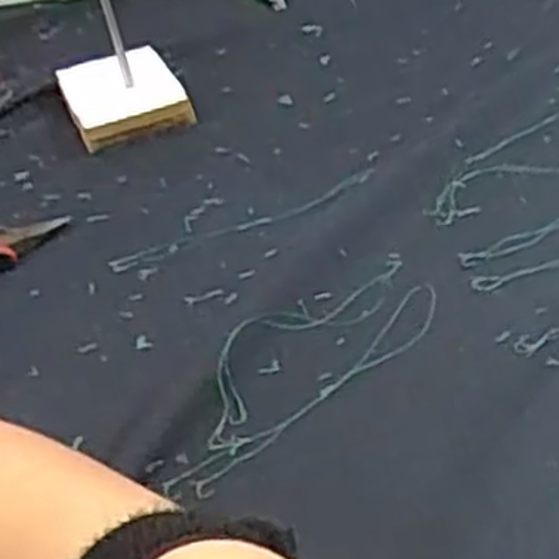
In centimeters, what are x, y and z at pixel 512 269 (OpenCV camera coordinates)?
(11.2, -0.5, 47.6)

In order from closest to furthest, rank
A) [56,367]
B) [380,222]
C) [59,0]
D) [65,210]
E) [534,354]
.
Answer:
1. [534,354]
2. [56,367]
3. [380,222]
4. [65,210]
5. [59,0]

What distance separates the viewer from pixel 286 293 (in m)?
0.484

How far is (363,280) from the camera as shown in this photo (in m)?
0.483

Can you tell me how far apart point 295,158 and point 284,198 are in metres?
0.042

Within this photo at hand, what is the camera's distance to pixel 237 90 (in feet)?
2.227

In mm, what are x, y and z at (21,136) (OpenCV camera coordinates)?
(-164, -91, 661)

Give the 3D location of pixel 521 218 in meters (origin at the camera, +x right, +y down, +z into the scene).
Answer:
(0.125, -0.032, 0.512)

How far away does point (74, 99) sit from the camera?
2.239ft

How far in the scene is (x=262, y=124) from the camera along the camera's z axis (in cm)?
62.9

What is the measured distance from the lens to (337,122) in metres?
0.628

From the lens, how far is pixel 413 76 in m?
0.660

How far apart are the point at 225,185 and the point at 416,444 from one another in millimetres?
231

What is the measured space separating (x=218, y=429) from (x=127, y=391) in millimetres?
53

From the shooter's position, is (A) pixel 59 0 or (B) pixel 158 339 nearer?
(B) pixel 158 339

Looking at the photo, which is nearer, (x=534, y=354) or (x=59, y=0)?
(x=534, y=354)

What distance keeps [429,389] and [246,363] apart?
0.263 feet

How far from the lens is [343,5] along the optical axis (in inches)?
30.06

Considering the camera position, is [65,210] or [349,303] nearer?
[349,303]

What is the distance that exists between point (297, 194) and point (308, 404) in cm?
16.7

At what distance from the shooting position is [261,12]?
0.790m

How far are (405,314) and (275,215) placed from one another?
0.384 feet

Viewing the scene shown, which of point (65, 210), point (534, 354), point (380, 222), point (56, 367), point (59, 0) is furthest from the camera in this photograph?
point (59, 0)
